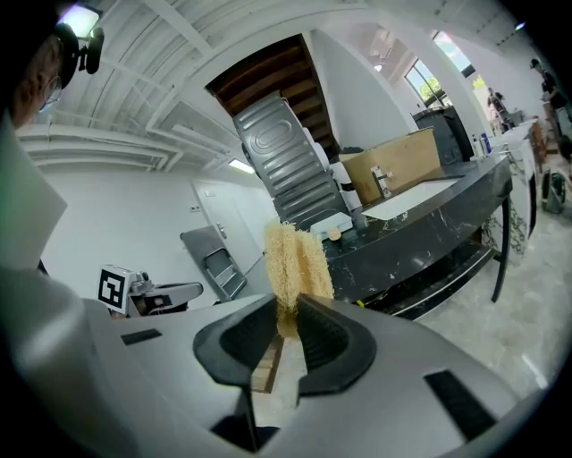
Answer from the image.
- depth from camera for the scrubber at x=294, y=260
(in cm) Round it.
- It's about 11 centimetres away.
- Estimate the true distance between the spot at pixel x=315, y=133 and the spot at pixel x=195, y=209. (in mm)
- Somewhere around 2537 millimetres.
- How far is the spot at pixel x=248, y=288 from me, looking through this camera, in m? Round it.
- Its depth is about 1.88 metres.
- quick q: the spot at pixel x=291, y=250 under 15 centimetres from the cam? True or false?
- true
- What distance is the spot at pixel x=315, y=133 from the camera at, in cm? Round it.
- About 218 centimetres from the camera.
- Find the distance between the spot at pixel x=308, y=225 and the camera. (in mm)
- The spot at pixel x=308, y=225 sits about 1074 millimetres away.
